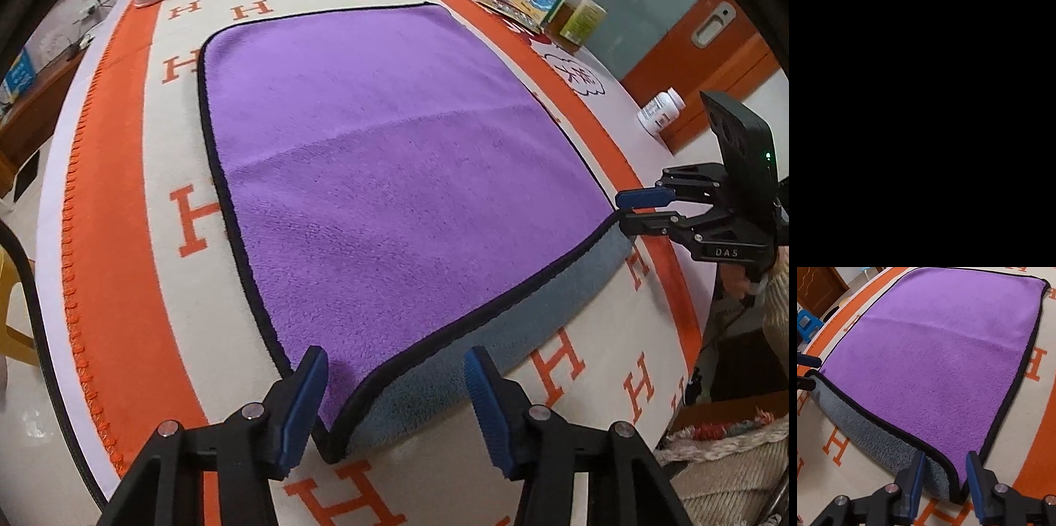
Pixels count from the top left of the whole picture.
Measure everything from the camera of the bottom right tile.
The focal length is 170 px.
> What distance is the surface at (989, 408) from the camera at?
(A) 145 millimeters
(B) 218 millimeters
(A) 145 millimeters
> Estimate how far from the lens the surface at (915, 459) is.
(A) 167 millimeters
(B) 65 millimeters
(C) 104 millimeters
(C) 104 millimeters
> Camera-to-surface at (893, 307) range?
(A) 124 millimeters
(B) 264 millimeters
(C) 58 millimeters
(B) 264 millimeters
> Is the surface at (810, 477) in excess of 400 millimeters from the lens?
(A) No
(B) Yes
(A) No
> Estimate how far from the lens the surface at (1009, 275) is.
(A) 224 millimeters
(B) 891 millimeters
(C) 447 millimeters
(D) 112 millimeters
(A) 224 millimeters
> How far into the scene is the surface at (944, 313), counting from the camera?
(A) 217 millimeters
(B) 398 millimeters
(C) 729 millimeters
(D) 118 millimeters
(A) 217 millimeters
> please estimate depth for the surface at (823, 294)
(A) 1340 millimeters
(B) 2354 millimeters
(B) 2354 millimeters
> The surface at (989, 408) and the surface at (893, 307): distance?
(A) 233 millimeters
(B) 429 millimeters
(A) 233 millimeters
